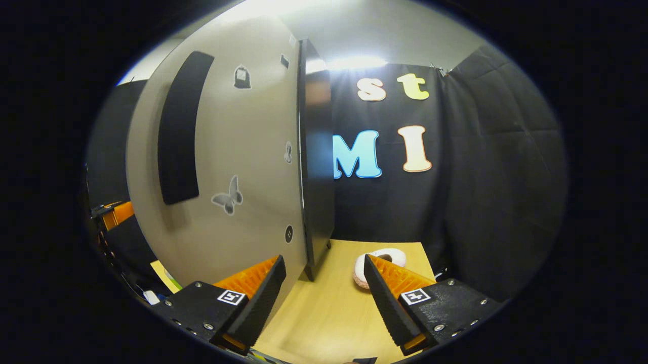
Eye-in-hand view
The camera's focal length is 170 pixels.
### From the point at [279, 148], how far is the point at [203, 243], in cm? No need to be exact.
22 centimetres or so.

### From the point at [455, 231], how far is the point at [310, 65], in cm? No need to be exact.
101 centimetres or so.

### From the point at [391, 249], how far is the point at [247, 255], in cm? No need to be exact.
47 centimetres or so.

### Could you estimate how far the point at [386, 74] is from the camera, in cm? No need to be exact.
Around 78 centimetres.

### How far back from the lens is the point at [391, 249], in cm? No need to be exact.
Approximately 48 centimetres.

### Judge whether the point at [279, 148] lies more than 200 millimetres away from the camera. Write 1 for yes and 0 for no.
1

